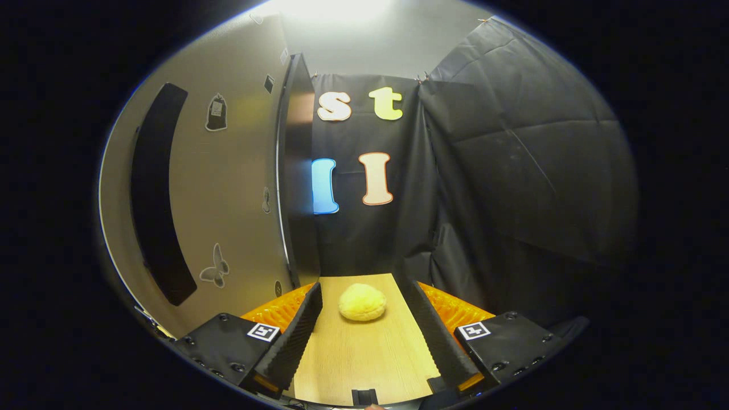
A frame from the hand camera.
**How far is pixel (346, 224) from where the picture was taken (inches)?**
35.0 in.

**Guess how far pixel (246, 240) is from the lens. (in inches)**
7.7 in.

**Depth of pixel (514, 192) from the viewer (inches)?**
15.8 in.

